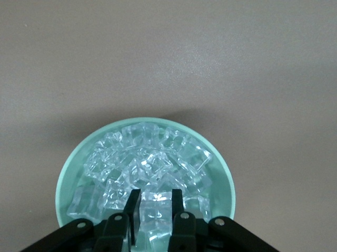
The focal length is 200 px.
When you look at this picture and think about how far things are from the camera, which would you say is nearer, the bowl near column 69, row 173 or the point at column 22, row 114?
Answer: bowl near column 69, row 173
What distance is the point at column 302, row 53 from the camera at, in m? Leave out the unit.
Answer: 0.193
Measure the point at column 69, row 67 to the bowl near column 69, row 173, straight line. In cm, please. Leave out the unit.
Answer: 9.8
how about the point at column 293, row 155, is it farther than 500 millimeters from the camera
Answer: no
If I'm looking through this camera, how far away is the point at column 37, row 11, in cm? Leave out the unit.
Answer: 17.9
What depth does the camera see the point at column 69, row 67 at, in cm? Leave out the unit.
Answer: 18.7
